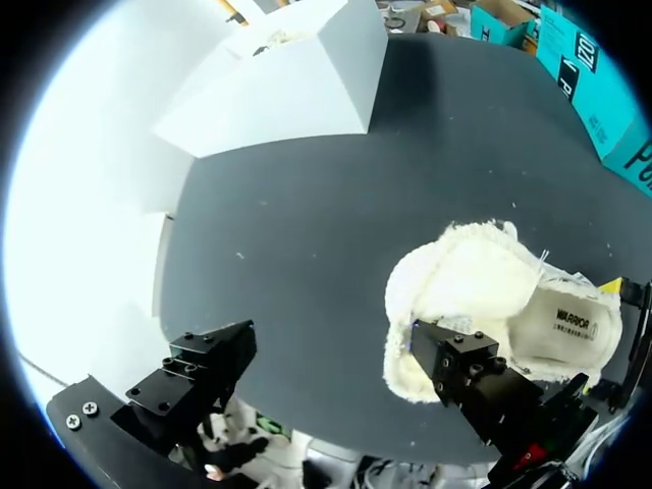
**Is it more than 9 cm from the camera to the surface at column 395, row 200? (yes/no)**
yes

**Give me the range from the camera to the surface at column 443, row 170. (in centimeters)**
approximately 18.6 cm

**Depth difference? the surface at column 310, row 161 vs. the surface at column 469, row 167. (in centimeters)**
approximately 7.3 cm

**camera to the surface at column 271, row 360 distance pls
(in centimeters)**
approximately 22.1 cm

